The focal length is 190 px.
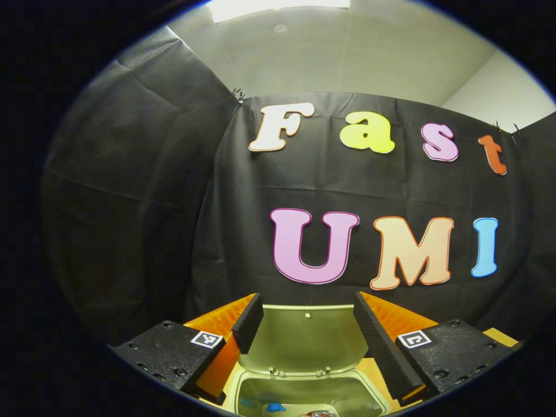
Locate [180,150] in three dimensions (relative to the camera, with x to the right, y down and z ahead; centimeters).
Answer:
(-36.7, -23.5, 57.8)

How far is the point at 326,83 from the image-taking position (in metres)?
1.266

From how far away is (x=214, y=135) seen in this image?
734mm

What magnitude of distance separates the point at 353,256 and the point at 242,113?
34.79 inches

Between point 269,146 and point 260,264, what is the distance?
1.726 ft

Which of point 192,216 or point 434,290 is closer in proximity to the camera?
point 434,290

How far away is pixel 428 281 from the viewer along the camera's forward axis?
426 mm

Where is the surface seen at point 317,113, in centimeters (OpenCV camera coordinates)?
(15.3, -46.9, 68.5)

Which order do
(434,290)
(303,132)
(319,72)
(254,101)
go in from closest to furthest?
1. (434,290)
2. (303,132)
3. (254,101)
4. (319,72)

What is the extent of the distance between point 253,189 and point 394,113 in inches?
27.90

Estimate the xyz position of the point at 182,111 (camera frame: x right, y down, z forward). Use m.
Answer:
(-0.377, -0.399, 0.523)

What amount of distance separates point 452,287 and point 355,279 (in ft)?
1.319

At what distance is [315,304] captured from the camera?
545mm

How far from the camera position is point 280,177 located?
667 millimetres

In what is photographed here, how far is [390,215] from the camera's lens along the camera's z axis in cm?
52.1

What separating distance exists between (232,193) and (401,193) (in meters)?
0.636

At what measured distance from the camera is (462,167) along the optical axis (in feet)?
1.411

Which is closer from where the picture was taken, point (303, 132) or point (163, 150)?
point (163, 150)

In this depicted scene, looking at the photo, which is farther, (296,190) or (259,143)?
(259,143)

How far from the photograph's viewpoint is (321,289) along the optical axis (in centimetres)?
54.8

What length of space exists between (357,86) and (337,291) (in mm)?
1804

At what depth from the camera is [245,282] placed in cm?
65.0

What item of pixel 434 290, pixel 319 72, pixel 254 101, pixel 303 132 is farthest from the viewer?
pixel 319 72
